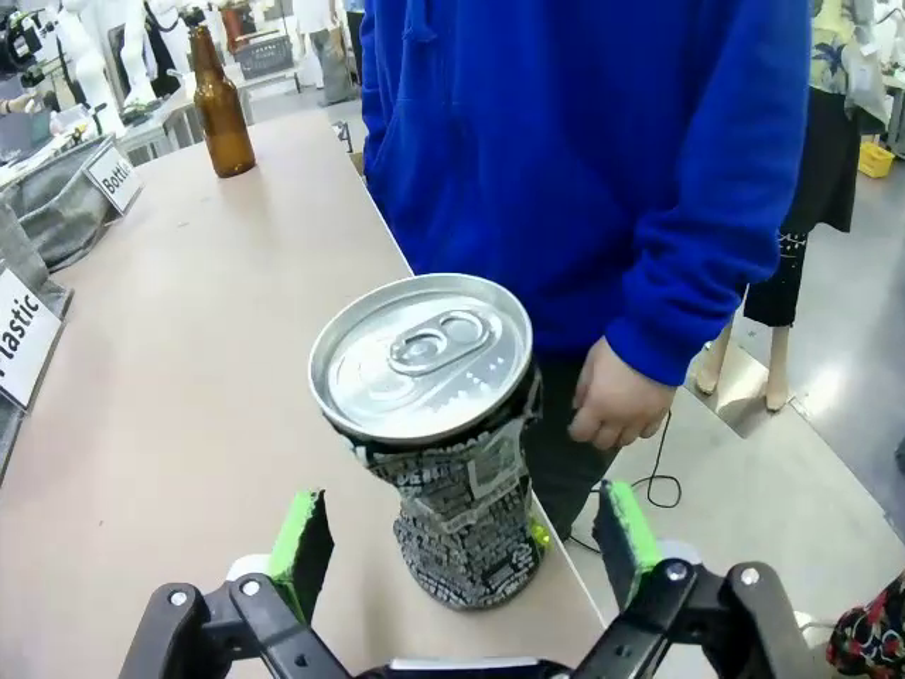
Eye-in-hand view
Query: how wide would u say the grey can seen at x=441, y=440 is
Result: The grey can seen at x=441, y=440: about 4.0 cm.
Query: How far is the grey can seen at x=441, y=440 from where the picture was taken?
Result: It's 9.8 cm away.
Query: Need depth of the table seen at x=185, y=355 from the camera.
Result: Its depth is about 30.5 cm.
